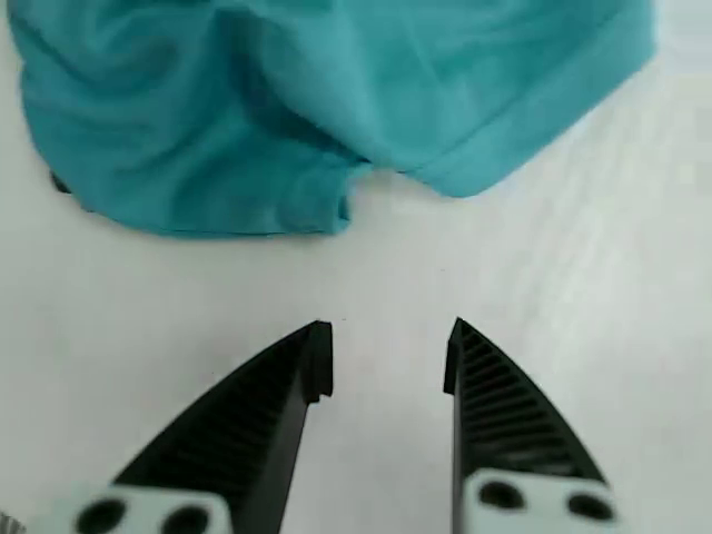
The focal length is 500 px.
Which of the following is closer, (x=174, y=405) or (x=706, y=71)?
(x=706, y=71)

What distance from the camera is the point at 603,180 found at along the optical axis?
17.5 cm

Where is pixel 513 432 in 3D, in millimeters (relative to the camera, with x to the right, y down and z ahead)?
(28, 30, 91)

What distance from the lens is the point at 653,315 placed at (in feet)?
0.565

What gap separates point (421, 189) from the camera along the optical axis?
18.8 cm

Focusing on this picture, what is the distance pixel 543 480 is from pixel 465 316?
0.109 m

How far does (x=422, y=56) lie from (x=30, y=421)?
0.226m

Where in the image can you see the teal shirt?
(313,100)

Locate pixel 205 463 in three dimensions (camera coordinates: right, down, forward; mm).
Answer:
(-25, 33, 85)

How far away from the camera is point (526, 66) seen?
0.171m

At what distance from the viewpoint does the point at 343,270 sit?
0.638 feet

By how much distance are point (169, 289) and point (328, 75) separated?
0.110 m

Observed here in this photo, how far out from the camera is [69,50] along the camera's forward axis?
191 mm

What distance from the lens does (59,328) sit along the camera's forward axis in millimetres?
220

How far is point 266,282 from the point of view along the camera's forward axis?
0.201 meters

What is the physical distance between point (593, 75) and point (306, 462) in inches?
6.85

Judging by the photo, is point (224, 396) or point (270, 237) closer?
point (224, 396)

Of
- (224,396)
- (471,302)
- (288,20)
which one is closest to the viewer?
(224,396)
